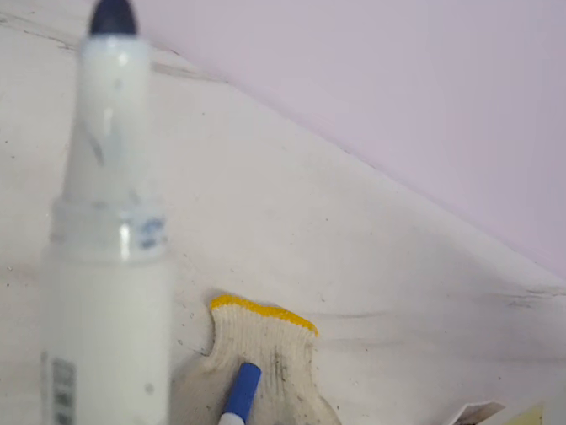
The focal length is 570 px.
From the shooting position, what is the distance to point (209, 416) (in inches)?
12.79

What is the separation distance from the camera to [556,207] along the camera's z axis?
0.582 m

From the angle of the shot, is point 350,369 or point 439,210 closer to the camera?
point 350,369

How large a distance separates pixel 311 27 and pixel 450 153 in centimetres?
16.0

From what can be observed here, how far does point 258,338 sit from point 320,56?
25.4cm

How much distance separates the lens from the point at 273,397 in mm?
355

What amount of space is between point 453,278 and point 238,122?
0.218 metres

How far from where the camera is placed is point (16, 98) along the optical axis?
1.310ft

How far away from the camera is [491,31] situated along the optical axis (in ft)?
1.654

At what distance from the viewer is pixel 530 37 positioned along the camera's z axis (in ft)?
1.653

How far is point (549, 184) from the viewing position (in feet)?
1.870

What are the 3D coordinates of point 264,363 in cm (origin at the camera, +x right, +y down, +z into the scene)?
(-1.4, 8.9, 36.6)

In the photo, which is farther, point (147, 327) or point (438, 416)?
point (438, 416)

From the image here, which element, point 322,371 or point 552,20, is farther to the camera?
point 552,20

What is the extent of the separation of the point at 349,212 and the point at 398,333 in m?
0.107

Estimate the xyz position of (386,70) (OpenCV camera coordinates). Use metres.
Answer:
(0.075, -0.107, 0.529)

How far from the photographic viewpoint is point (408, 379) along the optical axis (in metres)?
0.440

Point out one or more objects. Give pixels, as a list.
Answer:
- uncapped white pen (104, 332)
